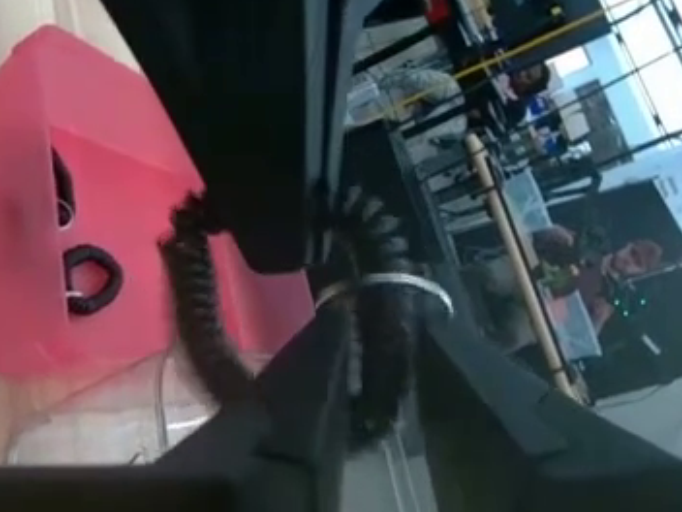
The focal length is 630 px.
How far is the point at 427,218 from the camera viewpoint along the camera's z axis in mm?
2498

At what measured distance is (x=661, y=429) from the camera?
4.014m

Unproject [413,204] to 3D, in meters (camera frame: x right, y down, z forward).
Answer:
(0.272, -0.196, 2.385)

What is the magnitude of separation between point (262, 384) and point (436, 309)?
4.1cm

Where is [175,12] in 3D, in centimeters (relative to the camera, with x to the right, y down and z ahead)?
(-2.7, -4.0, 10.0)

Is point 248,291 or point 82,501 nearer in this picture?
point 82,501

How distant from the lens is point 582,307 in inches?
105.30

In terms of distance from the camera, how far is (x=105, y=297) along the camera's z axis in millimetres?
383

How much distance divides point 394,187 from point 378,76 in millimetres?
1340

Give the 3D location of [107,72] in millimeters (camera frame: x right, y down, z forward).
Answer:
(-142, -111, 373)

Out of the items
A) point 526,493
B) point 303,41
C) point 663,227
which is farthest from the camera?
point 663,227

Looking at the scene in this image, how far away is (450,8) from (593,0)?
0.720 meters

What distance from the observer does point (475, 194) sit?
291.3cm

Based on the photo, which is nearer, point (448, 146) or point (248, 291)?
point (248, 291)

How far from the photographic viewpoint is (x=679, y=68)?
3755 mm

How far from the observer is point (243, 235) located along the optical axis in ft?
0.364

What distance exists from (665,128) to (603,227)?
716 millimetres

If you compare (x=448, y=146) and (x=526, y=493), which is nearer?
(x=526, y=493)

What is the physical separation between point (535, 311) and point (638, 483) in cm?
261.1

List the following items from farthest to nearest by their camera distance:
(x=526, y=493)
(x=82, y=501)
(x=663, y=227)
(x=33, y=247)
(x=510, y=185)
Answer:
(x=663, y=227) → (x=510, y=185) → (x=33, y=247) → (x=526, y=493) → (x=82, y=501)

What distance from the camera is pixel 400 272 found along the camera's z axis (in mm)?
110

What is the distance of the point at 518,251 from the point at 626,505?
2.675 metres

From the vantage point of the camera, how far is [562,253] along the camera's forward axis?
297.8 centimetres
